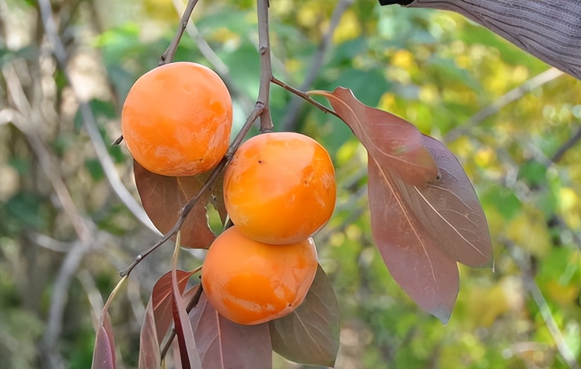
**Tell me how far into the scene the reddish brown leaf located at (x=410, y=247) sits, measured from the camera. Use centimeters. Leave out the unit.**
49.8

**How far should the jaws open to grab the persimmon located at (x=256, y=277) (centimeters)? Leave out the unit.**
6.4

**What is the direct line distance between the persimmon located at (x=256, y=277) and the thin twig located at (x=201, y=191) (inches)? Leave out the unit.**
2.2

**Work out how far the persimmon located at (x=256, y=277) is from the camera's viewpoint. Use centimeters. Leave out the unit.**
45.8

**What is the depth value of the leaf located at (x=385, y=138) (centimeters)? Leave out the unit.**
47.4

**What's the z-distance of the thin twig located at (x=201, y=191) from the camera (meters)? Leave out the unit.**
0.447

